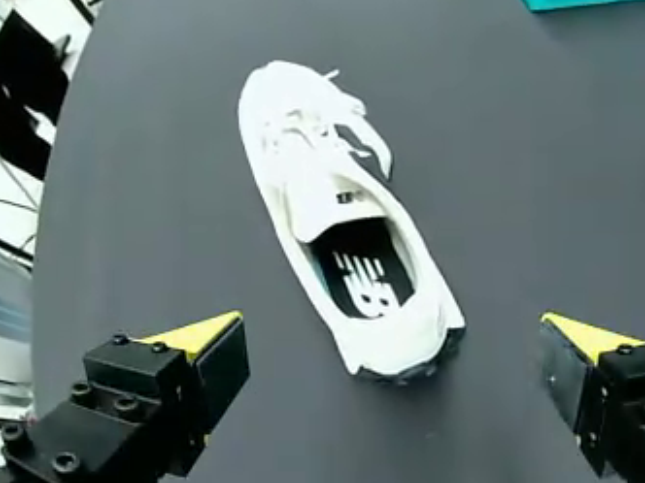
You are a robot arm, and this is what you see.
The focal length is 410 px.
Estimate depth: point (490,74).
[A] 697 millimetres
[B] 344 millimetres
[B] 344 millimetres
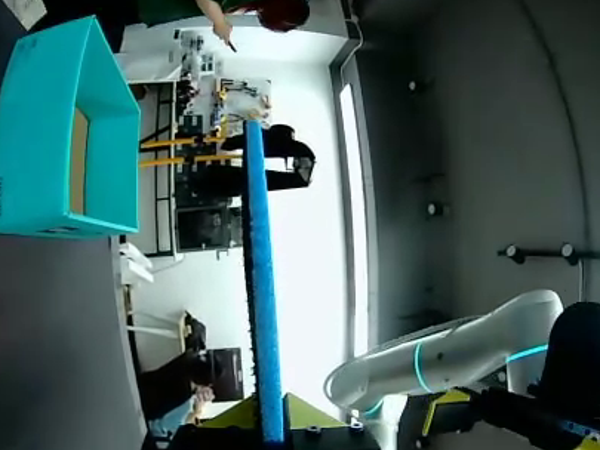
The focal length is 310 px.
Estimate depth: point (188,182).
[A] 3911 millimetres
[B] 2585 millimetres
[B] 2585 millimetres
